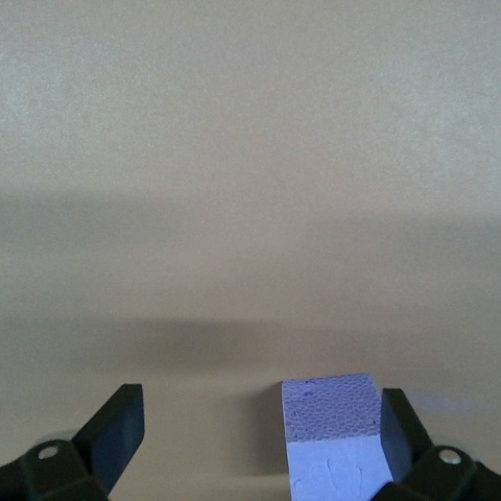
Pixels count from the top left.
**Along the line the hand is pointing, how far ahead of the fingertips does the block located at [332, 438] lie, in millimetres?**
42 millimetres

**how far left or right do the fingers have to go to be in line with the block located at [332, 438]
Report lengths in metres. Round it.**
right: 0.03 metres

